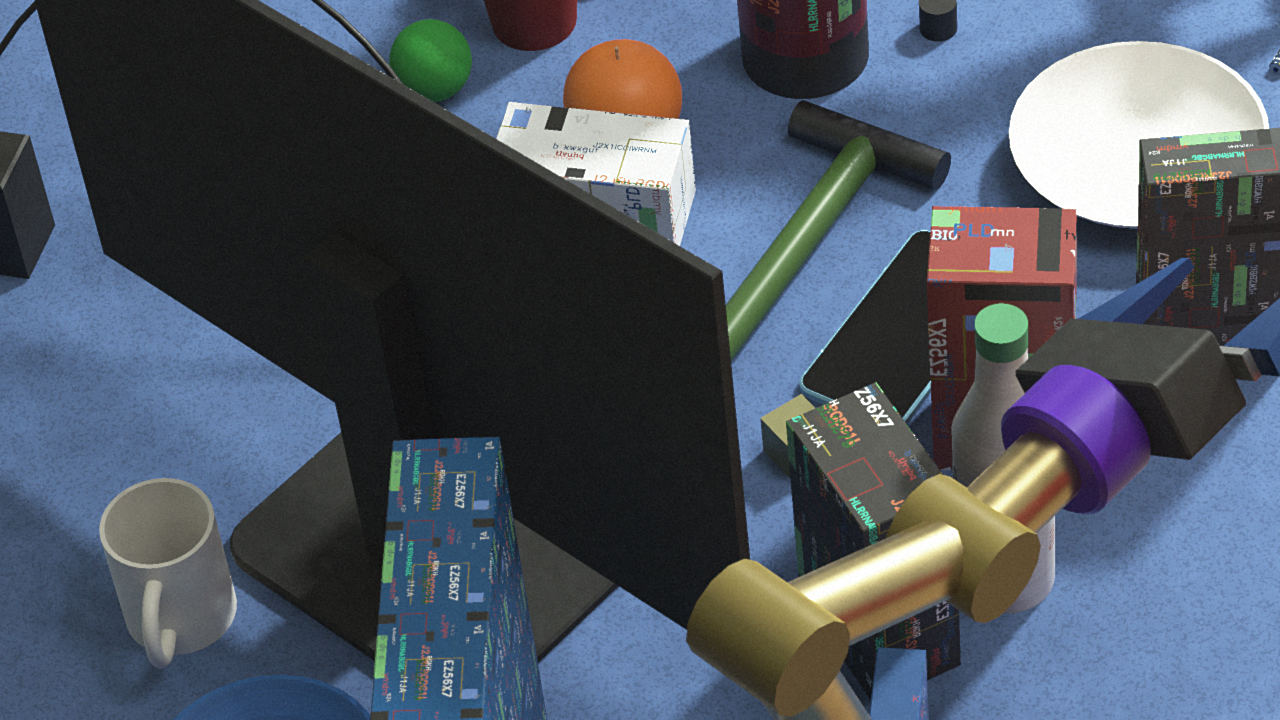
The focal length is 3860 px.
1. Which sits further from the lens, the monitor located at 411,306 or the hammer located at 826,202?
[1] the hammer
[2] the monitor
1
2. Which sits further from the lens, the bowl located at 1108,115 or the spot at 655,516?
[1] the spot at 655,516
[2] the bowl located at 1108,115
2
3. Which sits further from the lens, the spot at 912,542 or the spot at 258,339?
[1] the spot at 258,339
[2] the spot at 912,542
1
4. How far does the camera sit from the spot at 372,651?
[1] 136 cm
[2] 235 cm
2
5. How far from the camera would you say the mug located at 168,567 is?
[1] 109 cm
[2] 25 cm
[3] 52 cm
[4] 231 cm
4
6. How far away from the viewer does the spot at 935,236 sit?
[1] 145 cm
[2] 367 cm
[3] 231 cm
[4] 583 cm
3
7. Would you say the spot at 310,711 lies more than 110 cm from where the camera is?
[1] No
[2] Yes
2
